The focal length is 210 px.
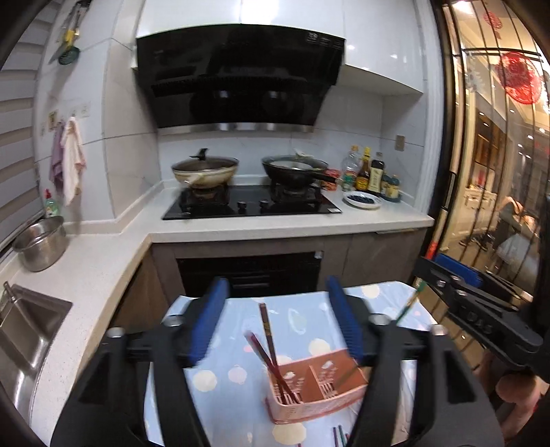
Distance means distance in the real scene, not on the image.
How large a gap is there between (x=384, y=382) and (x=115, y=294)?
58.3 cm

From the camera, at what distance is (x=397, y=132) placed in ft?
3.60

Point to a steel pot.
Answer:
(41, 242)

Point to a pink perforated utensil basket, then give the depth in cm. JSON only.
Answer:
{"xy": [317, 392], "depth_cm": 21.3}

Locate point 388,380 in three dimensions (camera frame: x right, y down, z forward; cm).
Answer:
(3.7, 5.1, 4.7)

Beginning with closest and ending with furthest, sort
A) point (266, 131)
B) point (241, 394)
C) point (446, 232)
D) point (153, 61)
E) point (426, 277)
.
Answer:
point (426, 277) → point (241, 394) → point (153, 61) → point (446, 232) → point (266, 131)

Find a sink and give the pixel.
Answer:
(24, 330)

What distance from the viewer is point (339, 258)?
2.900 feet

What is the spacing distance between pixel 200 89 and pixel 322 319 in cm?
106.3

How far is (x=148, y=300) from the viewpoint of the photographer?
2.050 feet

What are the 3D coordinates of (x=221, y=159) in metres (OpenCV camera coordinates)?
(-0.249, -0.298, 0.932)

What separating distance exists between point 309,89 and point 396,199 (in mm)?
781

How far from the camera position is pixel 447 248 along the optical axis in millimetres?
2001

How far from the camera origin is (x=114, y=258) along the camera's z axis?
1.668 feet

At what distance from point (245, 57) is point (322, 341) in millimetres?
987

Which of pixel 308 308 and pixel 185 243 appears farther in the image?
pixel 185 243

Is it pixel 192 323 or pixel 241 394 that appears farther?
pixel 241 394

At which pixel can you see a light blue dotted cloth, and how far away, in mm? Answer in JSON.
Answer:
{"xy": [237, 374], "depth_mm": 315}

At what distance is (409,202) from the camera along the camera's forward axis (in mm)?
1066

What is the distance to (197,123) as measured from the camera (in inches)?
39.48

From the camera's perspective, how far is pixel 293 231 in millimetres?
768
